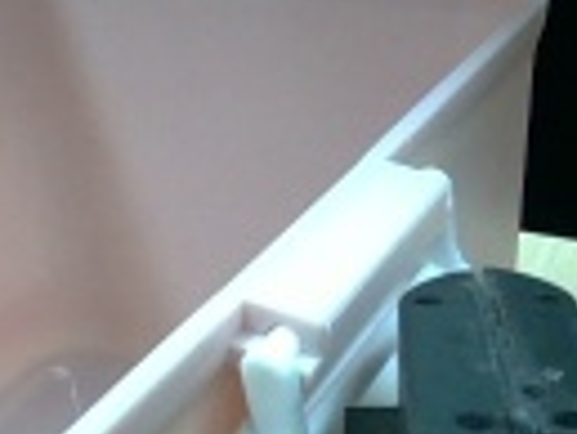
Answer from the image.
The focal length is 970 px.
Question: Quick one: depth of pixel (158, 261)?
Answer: around 0.282 m

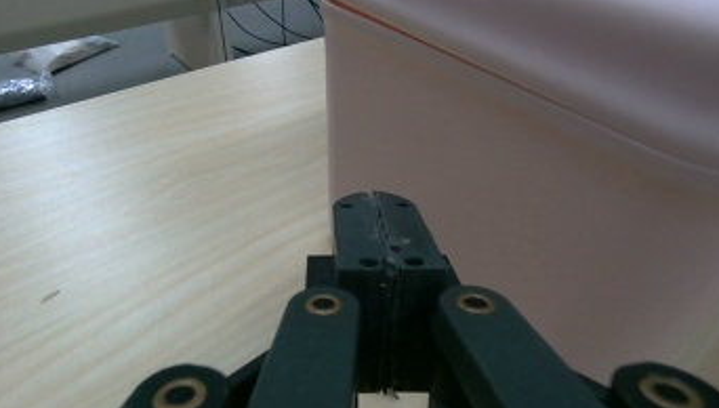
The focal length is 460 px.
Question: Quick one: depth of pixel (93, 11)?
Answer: around 1.258 m

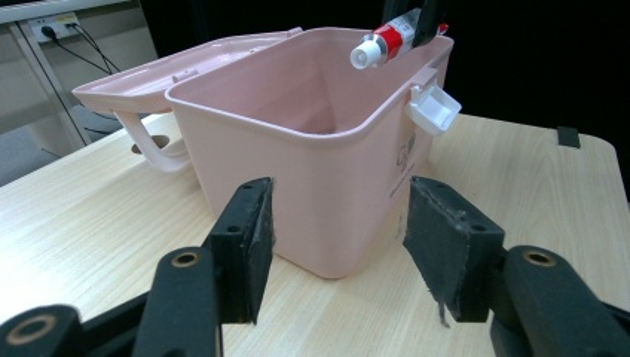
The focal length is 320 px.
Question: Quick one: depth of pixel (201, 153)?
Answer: around 0.240 m

